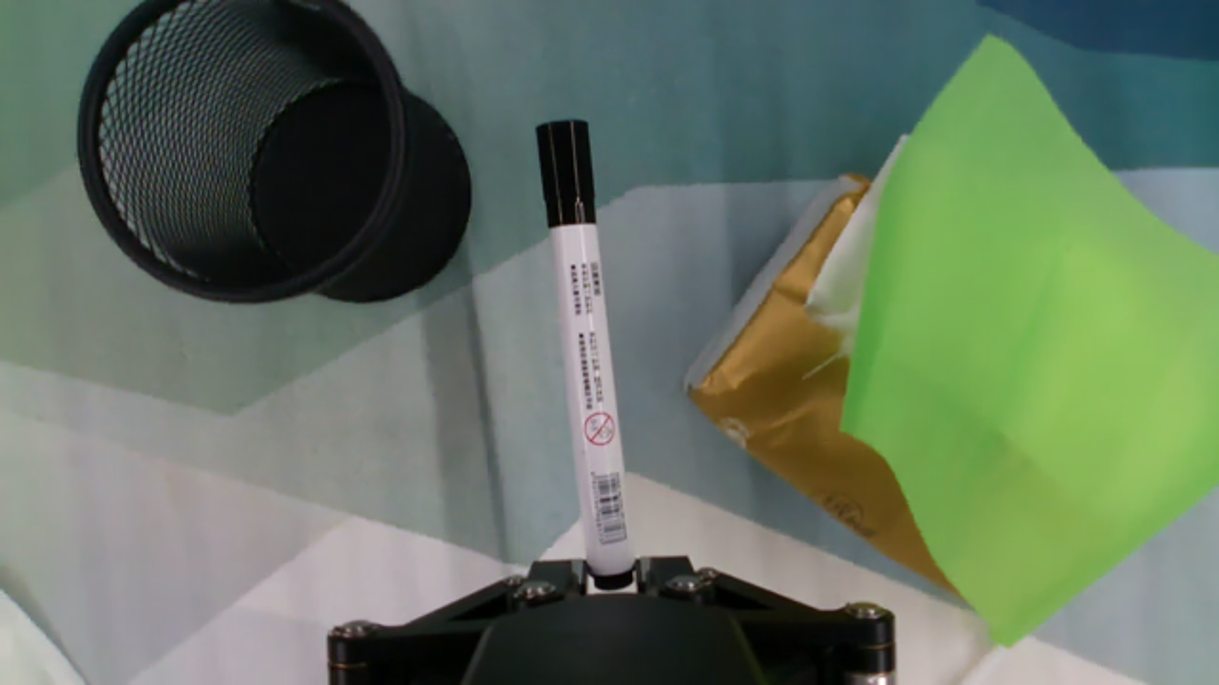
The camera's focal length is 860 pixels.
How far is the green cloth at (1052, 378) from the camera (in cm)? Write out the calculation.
Physical size ≈ 13.7 cm
Endpoints: (892, 173), (1166, 524)
Apparent size = √((1166 - 892)² + (524 - 173)²) = 445 px
Distance from the camera = focal length · physical size / apparent size = 860 · 13.7 / 445 = 26.5 cm
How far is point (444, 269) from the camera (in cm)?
32.6
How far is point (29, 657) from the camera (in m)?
0.331
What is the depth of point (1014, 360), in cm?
26.1
